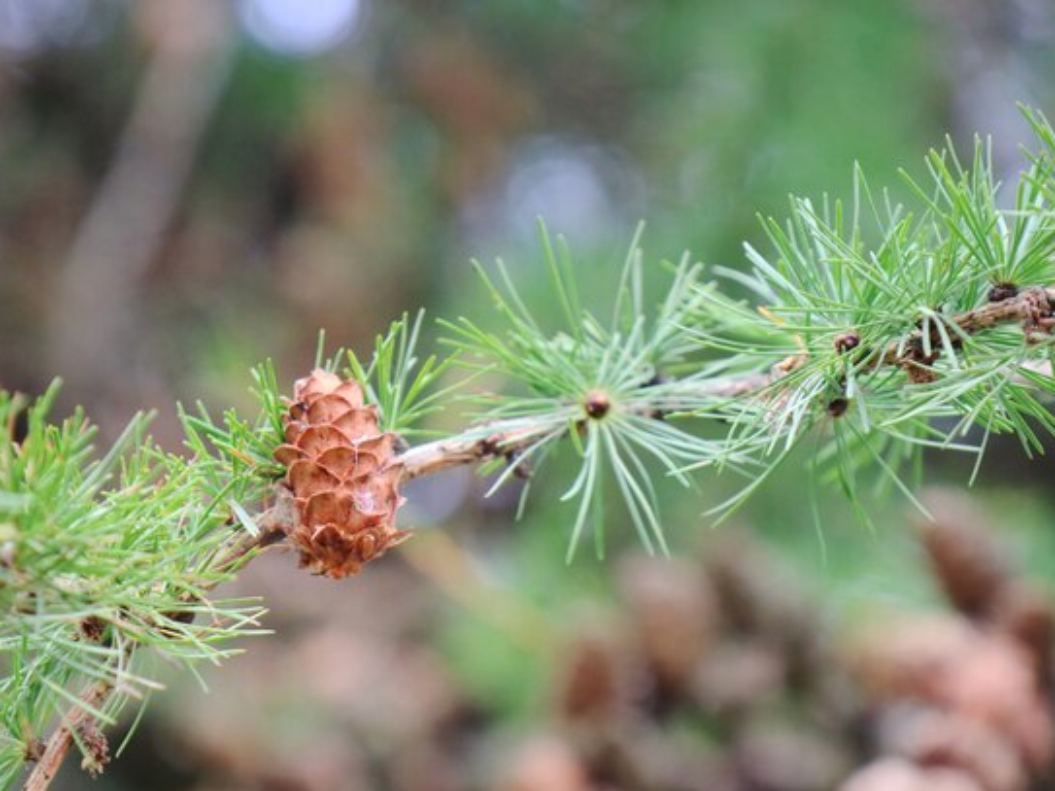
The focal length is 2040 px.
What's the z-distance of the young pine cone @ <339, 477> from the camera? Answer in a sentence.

The camera sees the young pine cone @ <339, 477> at a depth of 28.9 cm.

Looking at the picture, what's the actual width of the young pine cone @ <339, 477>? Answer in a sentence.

The true width of the young pine cone @ <339, 477> is 1.7 cm.

